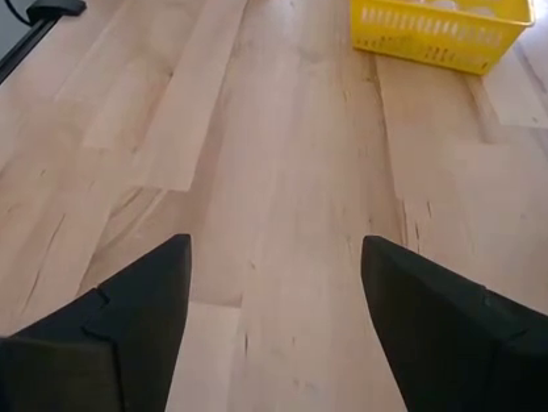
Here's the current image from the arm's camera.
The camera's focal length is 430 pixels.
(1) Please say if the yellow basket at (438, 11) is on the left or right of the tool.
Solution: right
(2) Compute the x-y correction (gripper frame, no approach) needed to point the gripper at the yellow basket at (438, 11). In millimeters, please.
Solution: right 152 / up 63
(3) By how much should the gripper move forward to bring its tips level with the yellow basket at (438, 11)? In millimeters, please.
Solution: 288
